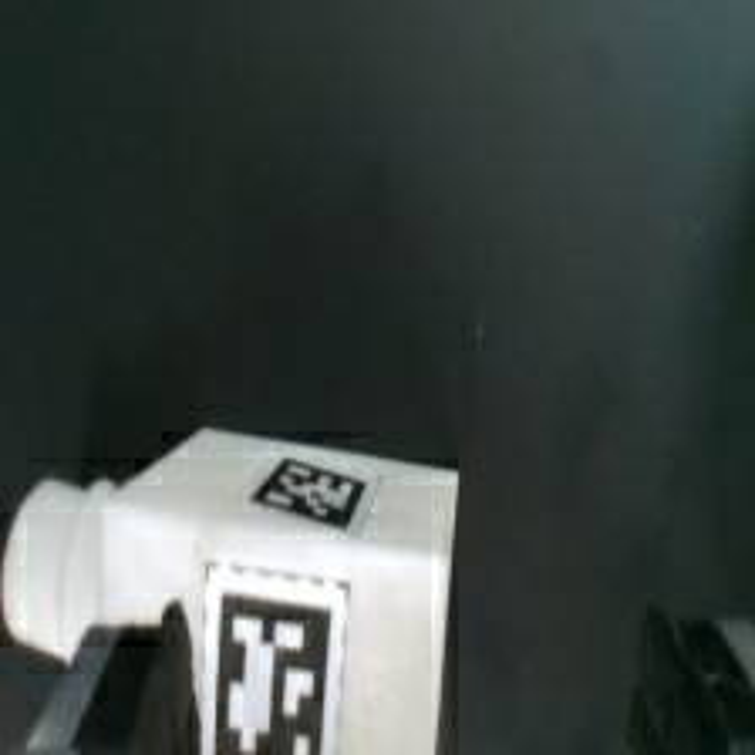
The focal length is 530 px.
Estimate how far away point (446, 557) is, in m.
0.099
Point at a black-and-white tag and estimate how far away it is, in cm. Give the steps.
Position in the image: (274, 645)
Edges: (208, 660), (342, 664)
Size in the image = sqrt((342 - 208)^2 + (664 - 660)^2) = 134 px
Real size ≈ 2.5 cm
Distance from the camera = focal length * real size / size in the image = 530 * 2.5 / 134 = 9.9 cm
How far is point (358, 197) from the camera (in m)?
0.124
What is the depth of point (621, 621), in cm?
14.1
